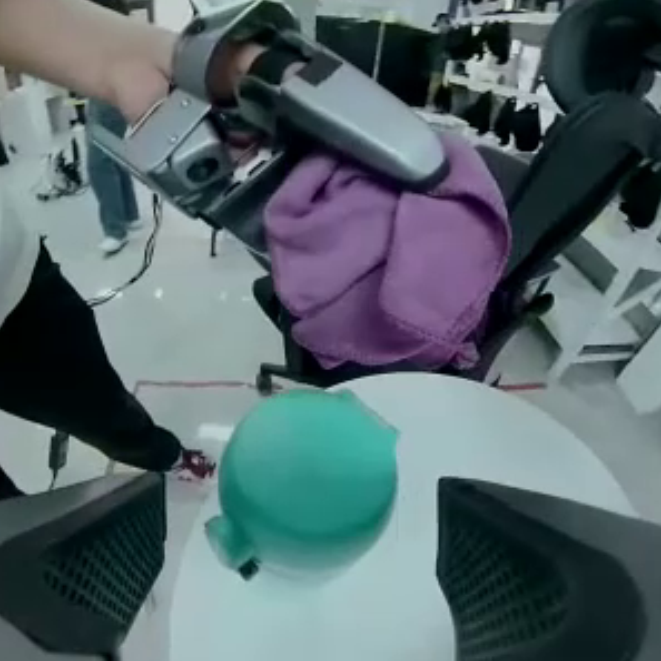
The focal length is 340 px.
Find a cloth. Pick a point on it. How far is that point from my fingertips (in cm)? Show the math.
Where the fingertips would meet: pixel (270, 474), depth ≈ 10.7 cm
Cloth: pixel (350, 225), depth ≈ 14.9 cm
Ahead = object depth - fingertip depth = 14.9 - 10.7 = 4.2 cm
Right of the fingertips ≈ 3.4 cm
Down from the fingertips ≈ -9.4 cm
Total distance = √(ahead² + right² + down²) = √(4.2² + 3.4² + (-9.4)²) = 10.8 cm
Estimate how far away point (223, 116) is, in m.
0.172
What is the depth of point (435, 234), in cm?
13.2
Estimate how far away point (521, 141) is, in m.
1.433
